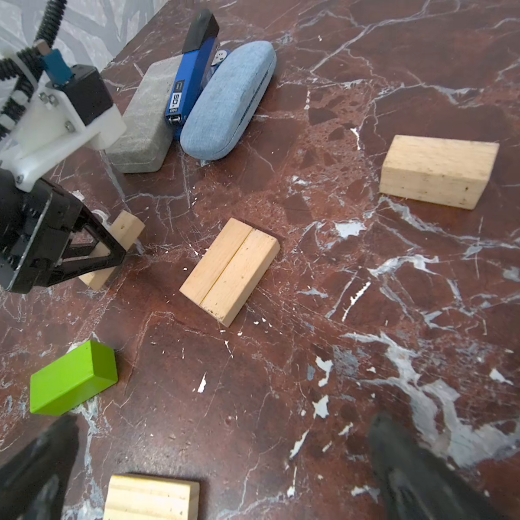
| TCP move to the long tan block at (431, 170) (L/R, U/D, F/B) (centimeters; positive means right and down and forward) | [14.3, -5.1, 13.6] |
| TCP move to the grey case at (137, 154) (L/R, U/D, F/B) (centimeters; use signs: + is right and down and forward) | [-9.0, -4.0, 28.7] |
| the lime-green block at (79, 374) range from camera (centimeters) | 22.5 |
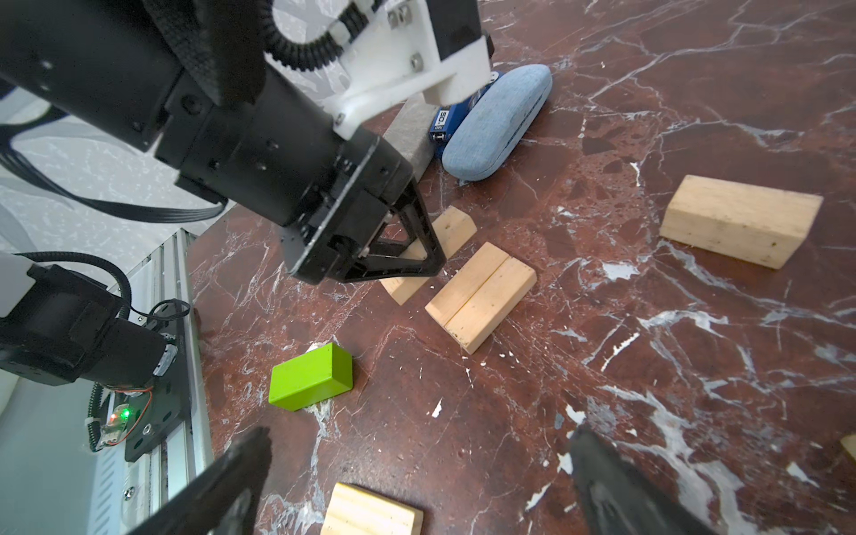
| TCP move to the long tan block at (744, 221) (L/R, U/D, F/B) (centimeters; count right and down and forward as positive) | [18.9, -3.3, 10.1] |
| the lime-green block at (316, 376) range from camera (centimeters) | 23.5 |
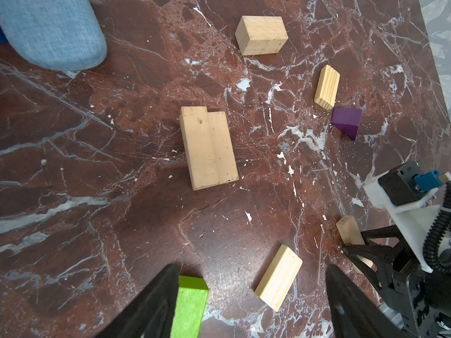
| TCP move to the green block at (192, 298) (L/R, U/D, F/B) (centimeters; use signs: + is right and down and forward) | [-5.3, 8.1, 4.0] |
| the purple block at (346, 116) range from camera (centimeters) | 30.0 |
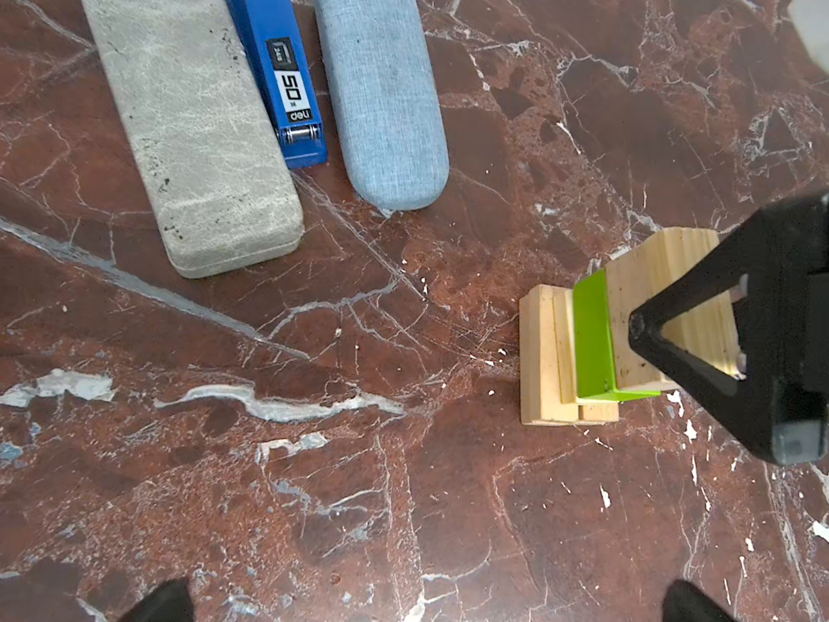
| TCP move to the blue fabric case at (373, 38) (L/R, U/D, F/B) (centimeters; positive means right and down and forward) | [-3.0, -11.5, 24.9] |
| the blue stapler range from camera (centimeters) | 24.3 |
